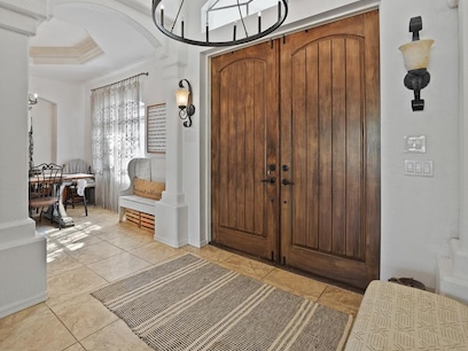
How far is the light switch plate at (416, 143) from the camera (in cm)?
196.2
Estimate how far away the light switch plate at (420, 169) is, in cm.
194.8
